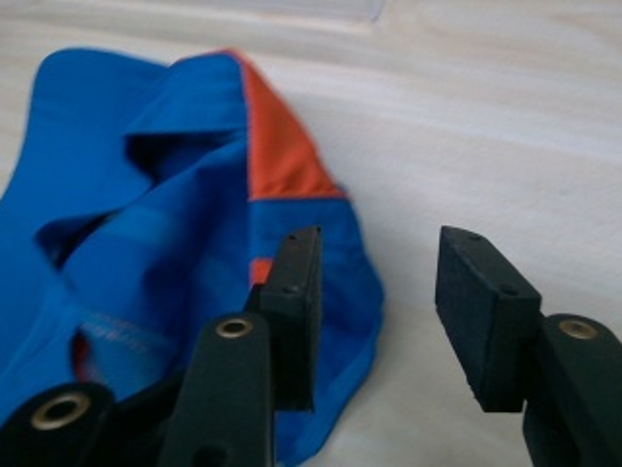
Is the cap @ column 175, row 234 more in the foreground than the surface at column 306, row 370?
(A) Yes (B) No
B
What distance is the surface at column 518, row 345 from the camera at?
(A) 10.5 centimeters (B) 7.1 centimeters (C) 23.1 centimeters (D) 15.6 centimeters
B
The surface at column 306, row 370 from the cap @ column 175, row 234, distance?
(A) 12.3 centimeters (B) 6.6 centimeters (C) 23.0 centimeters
A
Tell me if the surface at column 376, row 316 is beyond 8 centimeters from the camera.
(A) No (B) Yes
B
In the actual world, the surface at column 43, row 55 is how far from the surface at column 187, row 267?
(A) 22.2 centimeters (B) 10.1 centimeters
A
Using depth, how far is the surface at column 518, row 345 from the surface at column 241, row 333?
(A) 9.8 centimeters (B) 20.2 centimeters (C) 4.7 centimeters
C
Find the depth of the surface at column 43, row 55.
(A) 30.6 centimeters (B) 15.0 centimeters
A
